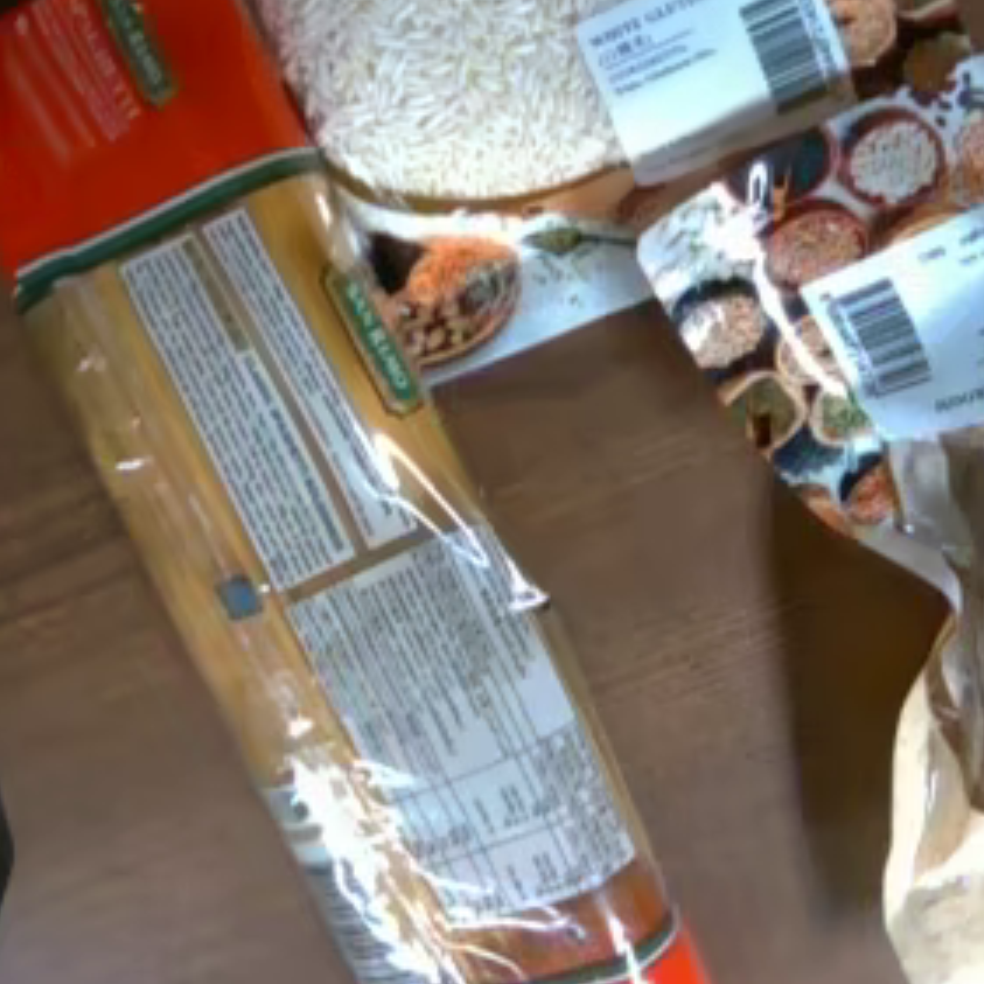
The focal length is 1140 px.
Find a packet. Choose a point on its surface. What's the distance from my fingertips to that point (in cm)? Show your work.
Where the fingertips would meet: pixel (565, 799), depth ~ 9.5 cm
Packet: pixel (362, 625), depth ~ 23.6 cm
Forward = object depth - fingertip depth = 23.6 - 9.5 = 14.1 cm
Right of the fingertips ~ -4.2 cm
Down from the fingertips ~ 1.6 cm
Total distance = sqrt(forward**2 + right**2 + down**2) = sqrt(14.1**2 + (-4.2)**2 + 1.6**2) = 14.8 cm
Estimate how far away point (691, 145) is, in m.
0.24
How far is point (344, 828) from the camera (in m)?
0.24
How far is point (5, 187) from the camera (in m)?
0.23
